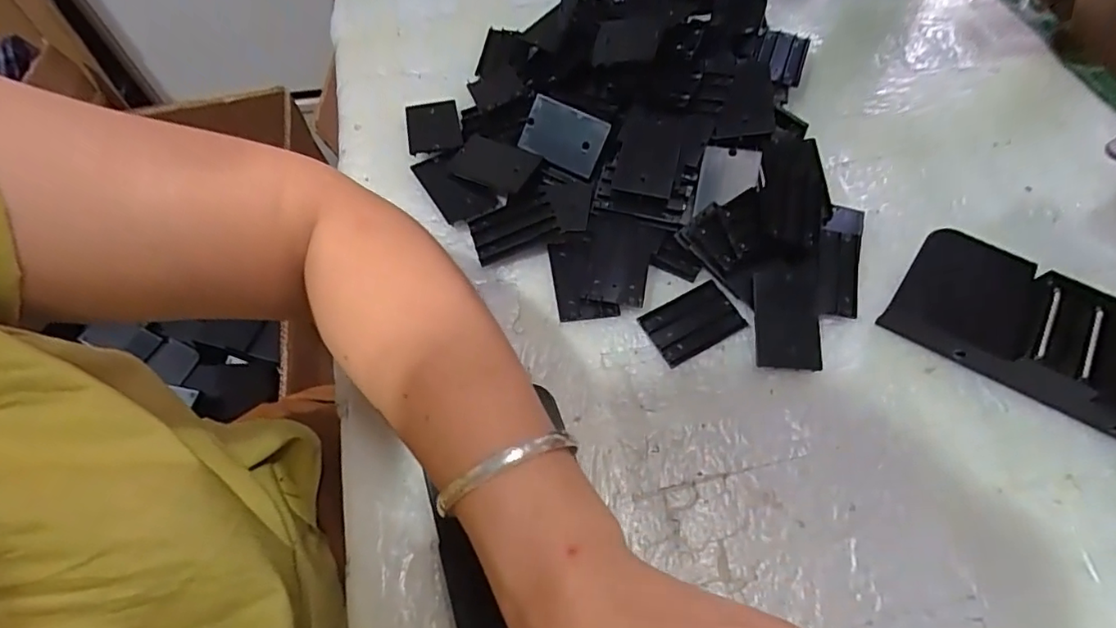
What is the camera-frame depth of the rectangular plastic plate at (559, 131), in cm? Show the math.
Edges: (526, 120), (601, 152)
Physical size across the line of sight ≈ 5.2 cm
Apparent size = √((601 - 526)² + (152 - 120)²) = 82 px
Focal length ≈ 570 px
Distance = focal length · physical size / apparent size = 570 · 5.2 / 82 = 36.1 cm
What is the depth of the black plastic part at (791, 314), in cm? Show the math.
Edges: (783, 264), (787, 369)
Physical size across the line of sight ≈ 5.9 cm
Apparent size = √((787 - 783)² + (369 - 264)²) = 105 px
Distance = focal length · physical size / apparent size = 570 · 5.9 / 105 = 32.0 cm
